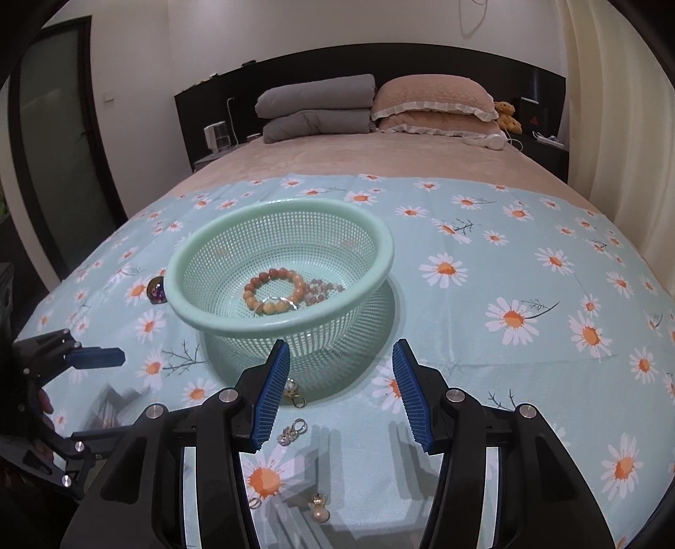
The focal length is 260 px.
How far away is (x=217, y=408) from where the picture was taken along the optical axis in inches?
2.71

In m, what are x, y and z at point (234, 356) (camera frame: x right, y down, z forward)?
(-0.097, 0.071, 0.226)

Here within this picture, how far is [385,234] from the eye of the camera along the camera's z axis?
0.718 ft

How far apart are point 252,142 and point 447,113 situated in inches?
42.82

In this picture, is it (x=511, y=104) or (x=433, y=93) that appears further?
(x=511, y=104)

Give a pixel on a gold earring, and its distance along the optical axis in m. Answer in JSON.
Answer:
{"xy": [295, 393], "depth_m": 0.196}

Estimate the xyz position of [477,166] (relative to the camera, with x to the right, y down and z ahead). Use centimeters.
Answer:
(40.5, -33.0, 61.4)

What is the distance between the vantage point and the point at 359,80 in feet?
3.394

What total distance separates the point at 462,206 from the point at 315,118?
105.5 cm

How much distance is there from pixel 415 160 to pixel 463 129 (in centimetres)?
68.2

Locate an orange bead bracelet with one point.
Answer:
(253, 292)

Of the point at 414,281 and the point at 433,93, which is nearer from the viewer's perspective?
the point at 414,281

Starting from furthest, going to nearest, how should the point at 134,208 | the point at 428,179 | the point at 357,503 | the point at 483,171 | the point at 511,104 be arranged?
the point at 134,208 > the point at 511,104 > the point at 483,171 > the point at 428,179 > the point at 357,503

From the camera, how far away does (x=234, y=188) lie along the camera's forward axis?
611mm

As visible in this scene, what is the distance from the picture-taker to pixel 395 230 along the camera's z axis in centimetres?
35.5

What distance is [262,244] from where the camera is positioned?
12.32 inches

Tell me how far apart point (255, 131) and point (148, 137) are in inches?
35.31

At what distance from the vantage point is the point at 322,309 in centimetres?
15.4

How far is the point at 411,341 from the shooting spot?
219mm
